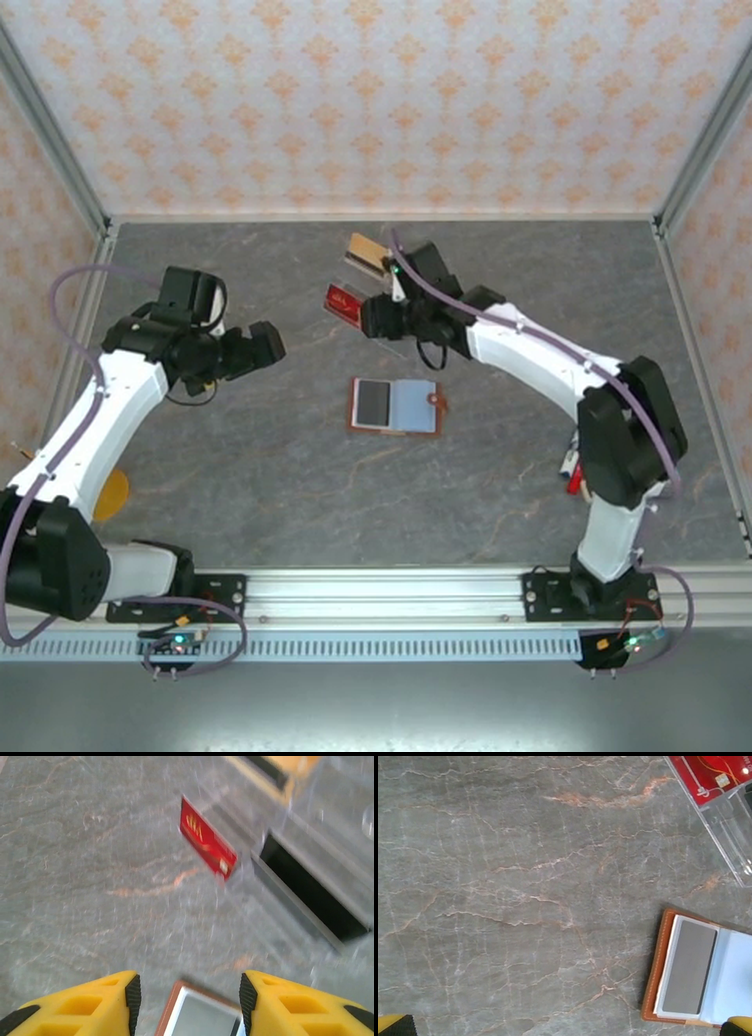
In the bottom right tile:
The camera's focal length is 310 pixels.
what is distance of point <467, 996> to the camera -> 22.8 centimetres
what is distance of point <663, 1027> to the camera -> 29.6 centimetres
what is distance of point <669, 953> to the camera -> 28.0 centimetres
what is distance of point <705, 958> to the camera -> 29.8 centimetres
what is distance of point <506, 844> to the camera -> 23.7 centimetres
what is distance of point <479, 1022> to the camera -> 23.2 centimetres
